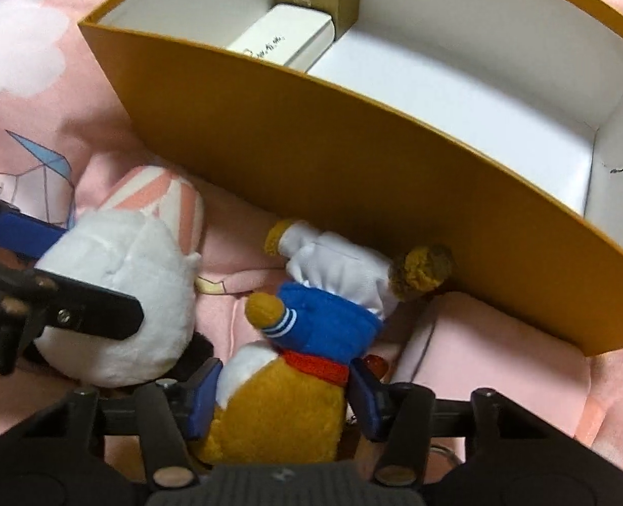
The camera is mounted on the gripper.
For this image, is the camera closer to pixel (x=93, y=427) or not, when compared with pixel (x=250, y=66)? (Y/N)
Y
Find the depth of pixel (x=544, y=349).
5.2 inches or so.
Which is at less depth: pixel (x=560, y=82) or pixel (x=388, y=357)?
Pixel (x=388, y=357) is in front.
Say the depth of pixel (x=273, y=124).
About 5.5 inches from the camera.
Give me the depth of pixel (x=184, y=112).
Around 6.5 inches.
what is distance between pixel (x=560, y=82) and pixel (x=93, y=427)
Straight line: 13.4 inches.
